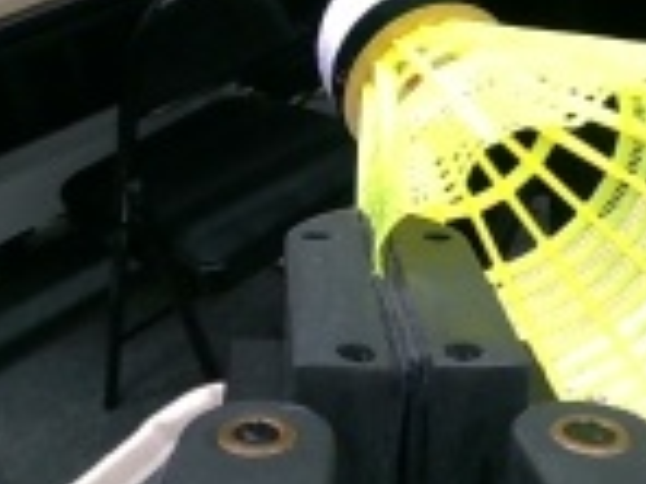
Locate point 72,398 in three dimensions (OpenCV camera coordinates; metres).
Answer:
(-0.435, 0.273, 1.618)

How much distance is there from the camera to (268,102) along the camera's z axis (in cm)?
150.5

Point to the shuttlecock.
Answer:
(621, 220)

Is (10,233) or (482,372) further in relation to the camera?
(10,233)

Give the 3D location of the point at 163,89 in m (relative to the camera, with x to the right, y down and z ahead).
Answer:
(-0.178, -0.168, 1.060)

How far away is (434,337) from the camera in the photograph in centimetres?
8.7

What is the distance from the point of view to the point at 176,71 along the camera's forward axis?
1062 millimetres

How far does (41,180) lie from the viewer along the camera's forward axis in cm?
164.9

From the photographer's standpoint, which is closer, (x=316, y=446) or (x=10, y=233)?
(x=316, y=446)

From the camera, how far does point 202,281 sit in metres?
1.19

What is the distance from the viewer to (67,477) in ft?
4.74

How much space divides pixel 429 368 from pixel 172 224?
3.812ft

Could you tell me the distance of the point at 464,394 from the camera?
8.2 cm

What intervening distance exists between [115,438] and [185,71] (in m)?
0.69

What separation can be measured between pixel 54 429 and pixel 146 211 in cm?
51.1

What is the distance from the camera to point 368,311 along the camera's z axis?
94 mm

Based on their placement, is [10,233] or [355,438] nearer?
[355,438]
